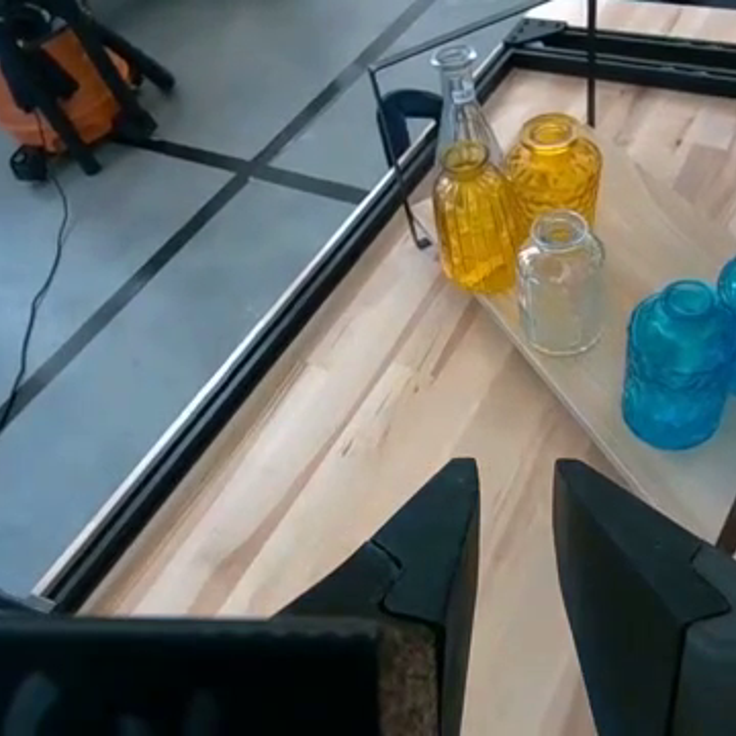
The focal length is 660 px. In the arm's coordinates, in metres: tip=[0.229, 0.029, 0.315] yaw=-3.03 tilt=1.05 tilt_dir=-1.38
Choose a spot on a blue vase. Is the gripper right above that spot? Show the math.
Blue vase: at (683, 336)
Going straight down, the gripper lands: below the picture
Error right in the picture ≈ 0.083 m
Error up in the picture ≈ 0.186 m
Picture right, in the arm's axes = (cos(yaw), sin(yaw)) = (cos(-3.03), sin(-3.03)) = (-0.994, -0.111)
Picture up, in the arm's axes = (-sin(yaw), cos(yaw)) = (0.111, -0.994)
Move = error right * picture right + error up * picture up = 0.083 * (-0.994, -0.111) + 0.186 * (0.111, -0.994) = (-0.062, -0.194) m
Target = tip + move = (0.229, 0.029) + (-0.062, -0.194) = (0.167, -0.165) m
Distance to move = sqrt((-0.062)^2 + (-0.194)^2) = 0.204 m
Lined up (within 0.02 m)? 0.204 >= 0.02, so no
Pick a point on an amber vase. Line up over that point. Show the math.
Amber vase: at (479, 213)
Going straight down, the gripper lands: below the picture
Error right in the picture ≈ -0.027 m
Error up in the picture ≈ 0.337 m
Picture right, in the arm's axes = (cos(yaw), sin(yaw)) = (cos(-3.03), sin(-3.03)) = (-0.994, -0.111)
Picture up, in the arm's axes = (-sin(yaw), cos(yaw)) = (0.111, -0.994)
Move = error right * picture right + error up * picture up = -0.027 * (-0.994, -0.111) + 0.337 * (0.111, -0.994) = (0.064, -0.332) m
Target = tip + move = (0.229, 0.029) + (0.064, -0.332) = (0.293, -0.303) m
Distance to move = sqrt(0.064^2 + (-0.332)^2) = 0.338 m
Lined up to begin with (within 0.02 m)? 0.338 >= 0.02, so no
